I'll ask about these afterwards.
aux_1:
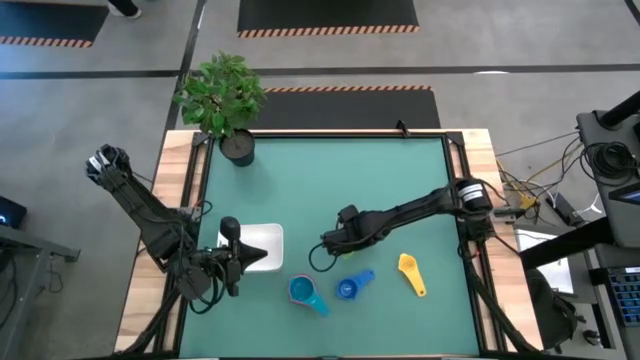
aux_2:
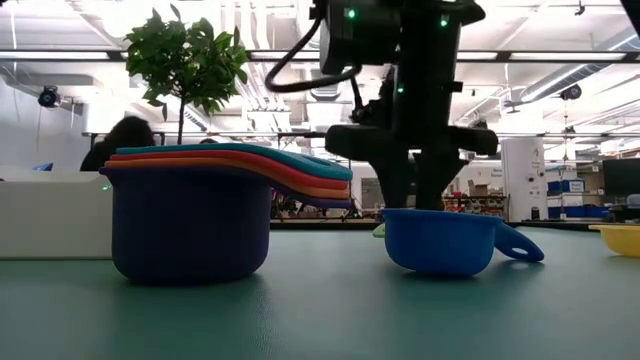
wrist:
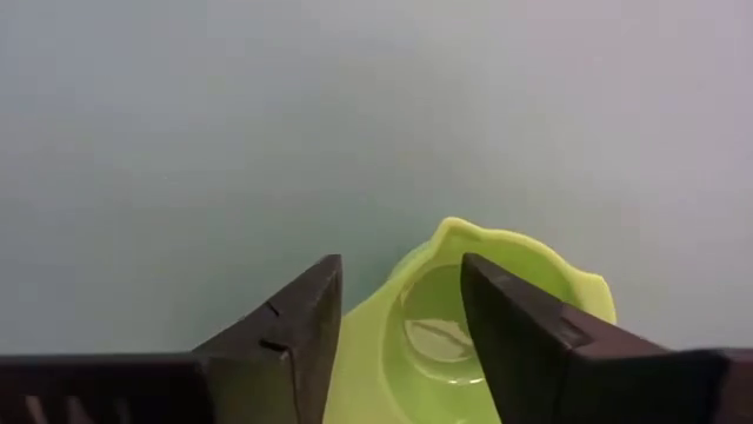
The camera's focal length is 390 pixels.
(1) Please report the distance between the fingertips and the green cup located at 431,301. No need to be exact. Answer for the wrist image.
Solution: about 32 millimetres
